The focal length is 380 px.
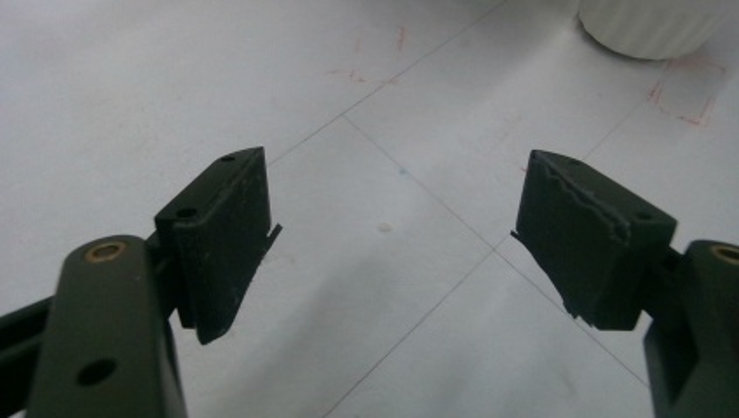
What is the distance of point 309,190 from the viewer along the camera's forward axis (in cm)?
16.1

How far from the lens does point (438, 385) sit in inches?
4.92

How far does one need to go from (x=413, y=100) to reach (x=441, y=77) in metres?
0.021

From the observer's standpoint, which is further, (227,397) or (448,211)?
(448,211)

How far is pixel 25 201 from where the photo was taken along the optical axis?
6.30 inches

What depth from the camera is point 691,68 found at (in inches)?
7.32

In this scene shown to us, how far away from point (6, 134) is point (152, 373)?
19.8 centimetres

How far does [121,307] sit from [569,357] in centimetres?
13.2

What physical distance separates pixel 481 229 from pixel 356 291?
0.056 metres

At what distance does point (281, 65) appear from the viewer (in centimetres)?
19.5

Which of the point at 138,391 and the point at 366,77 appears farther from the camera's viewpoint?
the point at 366,77

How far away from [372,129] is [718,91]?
0.166 m

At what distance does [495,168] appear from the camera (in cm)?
16.4

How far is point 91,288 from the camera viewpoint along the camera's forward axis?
2.51 inches

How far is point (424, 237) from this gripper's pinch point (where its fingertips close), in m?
0.048

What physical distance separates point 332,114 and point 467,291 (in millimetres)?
101

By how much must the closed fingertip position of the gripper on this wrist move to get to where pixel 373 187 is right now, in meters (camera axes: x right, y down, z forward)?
(-0.003, -0.005, 0.053)

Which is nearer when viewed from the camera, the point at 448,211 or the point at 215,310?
the point at 215,310

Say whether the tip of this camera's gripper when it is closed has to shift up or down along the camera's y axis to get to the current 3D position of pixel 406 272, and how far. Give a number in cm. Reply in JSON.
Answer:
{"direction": "down", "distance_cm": 2.9}

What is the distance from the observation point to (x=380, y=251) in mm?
147

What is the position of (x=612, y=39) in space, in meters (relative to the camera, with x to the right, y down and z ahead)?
(0.118, -0.083, 0.183)

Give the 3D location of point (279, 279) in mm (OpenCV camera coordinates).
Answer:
(-34, 27, 143)

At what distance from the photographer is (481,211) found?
155 mm

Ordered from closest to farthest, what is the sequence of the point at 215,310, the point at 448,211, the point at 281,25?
the point at 215,310
the point at 448,211
the point at 281,25

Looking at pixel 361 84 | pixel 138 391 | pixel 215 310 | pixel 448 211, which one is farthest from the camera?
pixel 361 84

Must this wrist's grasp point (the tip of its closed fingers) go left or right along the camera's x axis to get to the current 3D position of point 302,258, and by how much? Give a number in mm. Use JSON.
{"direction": "left", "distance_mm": 31}

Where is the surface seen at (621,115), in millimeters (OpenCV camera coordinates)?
(117, -44, 175)
